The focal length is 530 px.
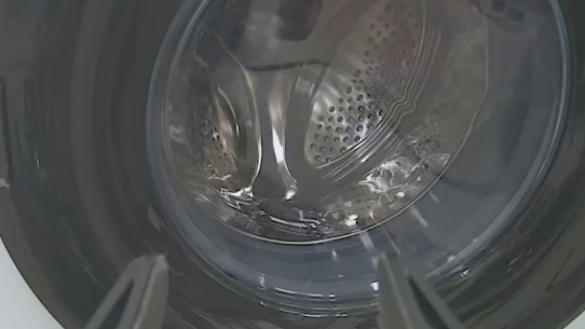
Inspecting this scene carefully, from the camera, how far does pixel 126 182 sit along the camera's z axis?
1.122 feet

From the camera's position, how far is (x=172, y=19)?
311 millimetres

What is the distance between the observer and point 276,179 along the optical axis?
0.400m

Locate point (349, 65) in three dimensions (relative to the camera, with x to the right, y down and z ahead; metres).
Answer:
(0.040, -0.070, 0.375)

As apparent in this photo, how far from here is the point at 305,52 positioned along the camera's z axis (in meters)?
0.361

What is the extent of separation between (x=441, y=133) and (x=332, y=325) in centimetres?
17.3

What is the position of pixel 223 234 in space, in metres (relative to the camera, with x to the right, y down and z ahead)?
(-0.052, 0.054, 0.393)

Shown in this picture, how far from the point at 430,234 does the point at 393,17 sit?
180 mm

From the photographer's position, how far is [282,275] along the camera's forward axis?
406mm

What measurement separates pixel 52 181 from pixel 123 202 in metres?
0.047

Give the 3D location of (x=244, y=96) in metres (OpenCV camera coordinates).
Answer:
(-0.034, -0.047, 0.366)

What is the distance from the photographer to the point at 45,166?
1.016 feet

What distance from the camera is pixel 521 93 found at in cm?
39.2

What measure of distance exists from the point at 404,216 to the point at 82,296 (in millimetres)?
255

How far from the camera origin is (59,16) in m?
0.281

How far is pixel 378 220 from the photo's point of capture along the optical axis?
43.0 cm

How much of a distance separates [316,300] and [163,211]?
0.139 metres

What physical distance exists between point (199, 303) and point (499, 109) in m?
0.272
